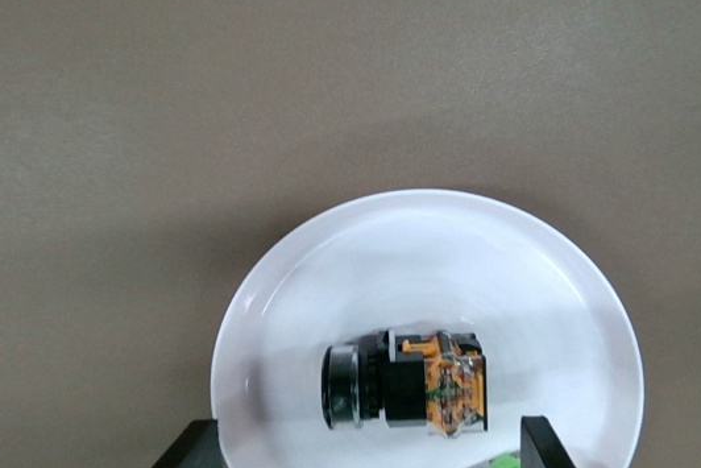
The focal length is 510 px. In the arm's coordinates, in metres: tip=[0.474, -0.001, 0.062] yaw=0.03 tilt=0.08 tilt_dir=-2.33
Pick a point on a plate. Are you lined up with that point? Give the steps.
Plate: pixel (428, 259)
Spot straight below the gripper: (381, 369)
Offset right in the image ≈ 0.019 m
Offset up in the image ≈ 0.040 m
Image right, in the arm's axes = (cos(yaw), sin(yaw)) = (cos(0.03), sin(0.03)) = (1.000, 0.030)
Image up, in the arm's axes = (-sin(yaw), cos(yaw)) = (-0.030, 1.000)
Move = offset right × image right + offset up × image up = 0.019 × (1.000, 0.030) + 0.040 × (-0.030, 1.000) = (0.018, 0.041) m
Goal = tip + move = (0.474, -0.001) + (0.018, 0.041) = (0.492, 0.040) m
Distance to move = √(0.018² + 0.041²) = 0.045 m
Lined up (within 0.02 m)? 0.045 ≥ 0.02, so no
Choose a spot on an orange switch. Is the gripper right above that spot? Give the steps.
Orange switch: pixel (409, 385)
Spot straight below the gripper: (381, 369)
Offset right in the image ≈ 0.011 m
Offset up in the image ≈ -0.006 m
Image right, in the arm's axes = (cos(yaw), sin(yaw)) = (cos(0.03), sin(0.03)) = (1.000, 0.030)
Image up, in the arm's axes = (-sin(yaw), cos(yaw)) = (-0.030, 1.000)
Move = offset right × image right + offset up × image up = 0.011 × (1.000, 0.030) + (-0.006) × (-0.030, 1.000) = (0.011, -0.006) m
Goal = tip + move = (0.474, -0.001) + (0.011, -0.006) = (0.485, -0.007) m
Distance to move = √(0.011² + (-0.006)²) = 0.013 m
Lined up (within 0.02 m)? 0.013 < 0.02, so yes
